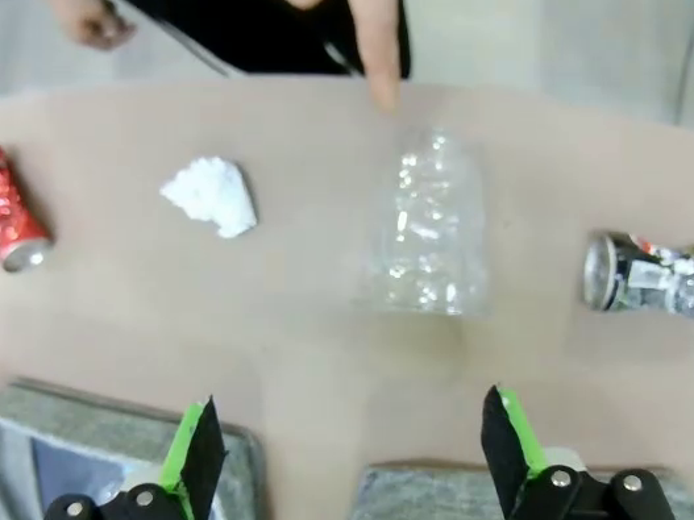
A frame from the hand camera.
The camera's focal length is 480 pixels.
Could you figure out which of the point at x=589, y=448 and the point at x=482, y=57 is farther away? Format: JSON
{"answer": "point at x=482, y=57"}
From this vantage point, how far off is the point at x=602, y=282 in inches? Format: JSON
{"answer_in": 11.1}
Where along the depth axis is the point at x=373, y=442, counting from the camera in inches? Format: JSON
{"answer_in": 13.5}
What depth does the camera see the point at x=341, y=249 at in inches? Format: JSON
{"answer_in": 13.5}
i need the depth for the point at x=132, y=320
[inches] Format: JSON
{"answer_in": 14.6}
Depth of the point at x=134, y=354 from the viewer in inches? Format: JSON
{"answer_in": 14.7}
